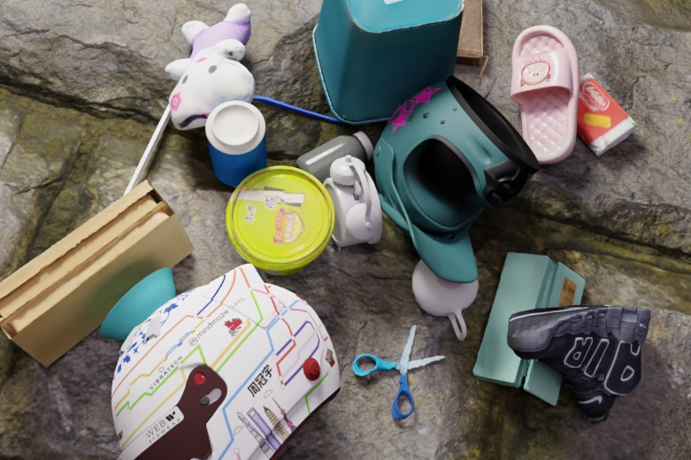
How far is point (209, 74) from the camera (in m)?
1.147
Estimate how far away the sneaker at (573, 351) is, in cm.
104.4
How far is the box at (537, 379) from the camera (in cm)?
112.1
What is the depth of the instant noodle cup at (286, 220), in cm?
111.8
